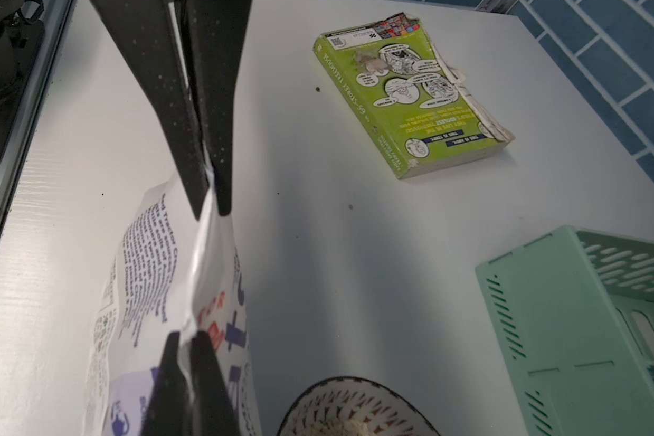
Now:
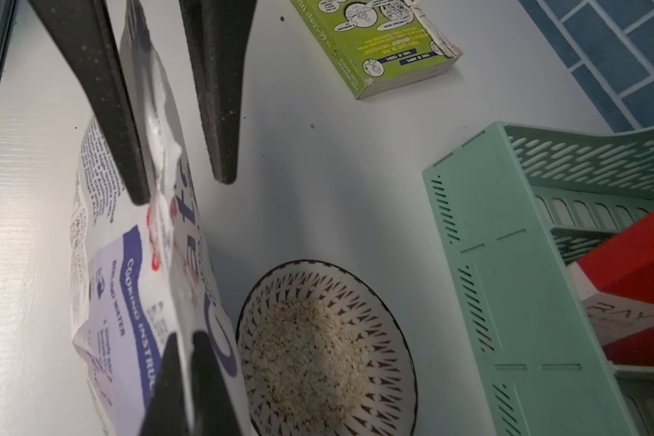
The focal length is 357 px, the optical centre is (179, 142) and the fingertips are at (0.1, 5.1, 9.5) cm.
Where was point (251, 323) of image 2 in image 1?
out of view
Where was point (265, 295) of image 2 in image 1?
[302, 414]
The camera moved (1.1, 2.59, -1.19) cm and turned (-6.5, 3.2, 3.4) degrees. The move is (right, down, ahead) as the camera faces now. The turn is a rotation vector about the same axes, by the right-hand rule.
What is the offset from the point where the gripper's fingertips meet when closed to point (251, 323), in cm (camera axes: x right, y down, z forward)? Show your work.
Same point in image 1: out of view, so can't triangulate
Depth ≈ 25.8 cm
Right of the camera ≈ 5.2 cm
Down from the camera ≈ 12.2 cm
From the fingertips = (right, down, depth) - fingertips = (5.2, 12.2, 25.8) - (0.1, 5.1, 9.5) = (5.1, 7.1, 16.3) cm
Is that point where the fingertips would close? no
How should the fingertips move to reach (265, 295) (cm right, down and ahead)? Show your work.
Same point in image 1: (302, 414)
Lens distortion: small, but non-square pixels can throw off triangulation
Depth ≈ 26.6 cm
Right of the camera ≈ 6.4 cm
Down from the camera ≈ 10.7 cm
From the fingertips = (right, down, depth) - fingertips = (6.4, 10.7, 26.6) - (0.1, 5.1, 9.5) = (6.3, 5.6, 17.1) cm
Is that point where the fingertips would close? no
